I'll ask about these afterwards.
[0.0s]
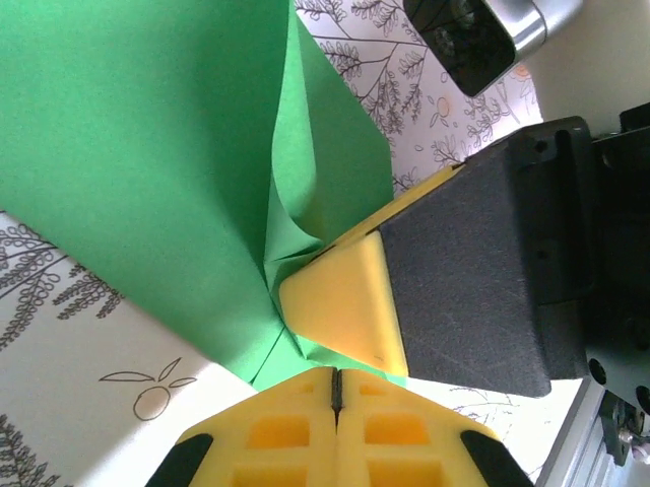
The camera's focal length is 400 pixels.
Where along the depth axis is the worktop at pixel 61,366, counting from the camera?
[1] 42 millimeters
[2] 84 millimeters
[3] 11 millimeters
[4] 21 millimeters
2

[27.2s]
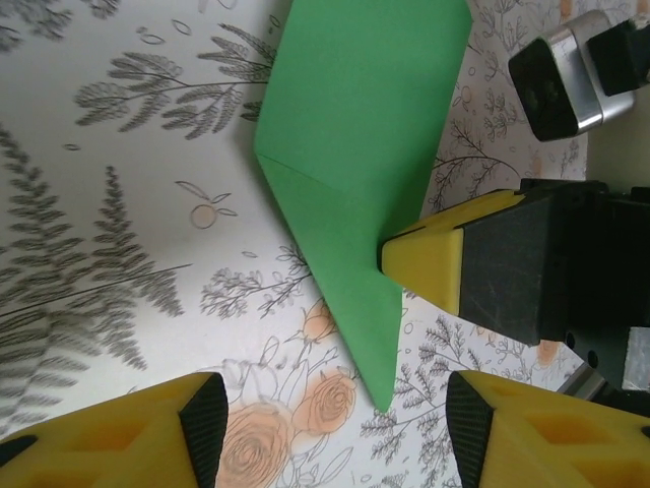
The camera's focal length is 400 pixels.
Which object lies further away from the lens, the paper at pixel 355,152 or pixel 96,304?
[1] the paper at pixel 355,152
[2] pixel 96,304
1

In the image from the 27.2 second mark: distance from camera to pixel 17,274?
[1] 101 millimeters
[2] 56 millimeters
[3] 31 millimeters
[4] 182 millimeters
1

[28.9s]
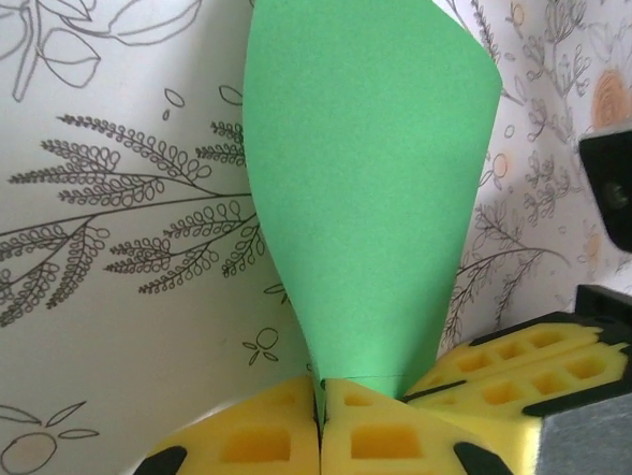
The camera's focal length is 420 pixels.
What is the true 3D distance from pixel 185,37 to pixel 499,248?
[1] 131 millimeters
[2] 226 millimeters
1

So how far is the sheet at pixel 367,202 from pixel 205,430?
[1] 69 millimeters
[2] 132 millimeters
1

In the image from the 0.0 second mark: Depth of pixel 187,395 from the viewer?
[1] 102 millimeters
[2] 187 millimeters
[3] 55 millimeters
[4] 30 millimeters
1

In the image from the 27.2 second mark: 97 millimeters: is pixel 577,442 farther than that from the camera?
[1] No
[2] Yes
1

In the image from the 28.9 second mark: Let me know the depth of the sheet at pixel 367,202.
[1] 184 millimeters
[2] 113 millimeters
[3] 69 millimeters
2

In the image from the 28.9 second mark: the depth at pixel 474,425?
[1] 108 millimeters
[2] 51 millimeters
1

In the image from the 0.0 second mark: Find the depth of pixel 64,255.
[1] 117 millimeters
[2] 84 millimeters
2

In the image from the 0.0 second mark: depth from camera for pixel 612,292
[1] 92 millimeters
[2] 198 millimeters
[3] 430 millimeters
1

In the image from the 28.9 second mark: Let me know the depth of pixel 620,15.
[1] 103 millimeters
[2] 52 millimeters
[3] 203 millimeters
3

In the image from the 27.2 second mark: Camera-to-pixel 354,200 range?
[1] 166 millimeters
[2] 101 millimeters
1

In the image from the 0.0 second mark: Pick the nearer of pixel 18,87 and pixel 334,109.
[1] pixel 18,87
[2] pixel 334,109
1

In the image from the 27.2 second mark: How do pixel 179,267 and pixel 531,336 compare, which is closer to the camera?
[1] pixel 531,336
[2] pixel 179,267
2

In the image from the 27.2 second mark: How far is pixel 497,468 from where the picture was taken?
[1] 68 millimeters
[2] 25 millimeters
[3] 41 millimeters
1

